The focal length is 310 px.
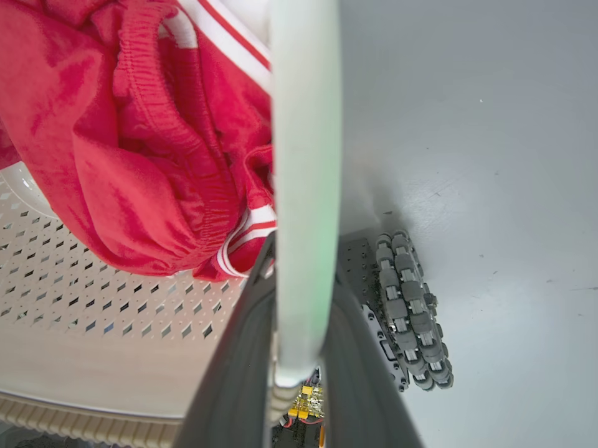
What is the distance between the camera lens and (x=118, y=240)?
0.165 metres

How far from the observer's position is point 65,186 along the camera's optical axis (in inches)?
6.55

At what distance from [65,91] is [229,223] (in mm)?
103

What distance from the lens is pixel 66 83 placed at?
0.142 m

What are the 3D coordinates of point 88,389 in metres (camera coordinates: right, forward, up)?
(-0.102, 0.143, -0.080)

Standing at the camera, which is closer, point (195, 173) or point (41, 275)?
point (195, 173)

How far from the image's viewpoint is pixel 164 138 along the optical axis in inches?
6.09

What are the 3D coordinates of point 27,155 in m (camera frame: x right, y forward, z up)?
(-0.149, 0.160, 0.038)

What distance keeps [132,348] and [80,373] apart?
0.089 ft

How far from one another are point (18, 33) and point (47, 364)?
0.546 feet

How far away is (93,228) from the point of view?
172 millimetres

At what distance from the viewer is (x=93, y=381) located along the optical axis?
14.7cm

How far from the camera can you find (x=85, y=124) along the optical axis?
0.141 m

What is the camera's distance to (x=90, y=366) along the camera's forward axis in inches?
6.17

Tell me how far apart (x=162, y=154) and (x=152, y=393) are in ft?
0.393

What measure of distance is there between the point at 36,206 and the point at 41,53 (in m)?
0.145

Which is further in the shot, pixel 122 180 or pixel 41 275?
pixel 41 275

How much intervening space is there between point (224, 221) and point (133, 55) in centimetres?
9.0

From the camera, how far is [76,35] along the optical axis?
14.1 centimetres

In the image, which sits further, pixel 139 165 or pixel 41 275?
pixel 41 275

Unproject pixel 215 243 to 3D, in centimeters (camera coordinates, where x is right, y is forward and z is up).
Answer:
(-4.8, 17.3, -1.1)
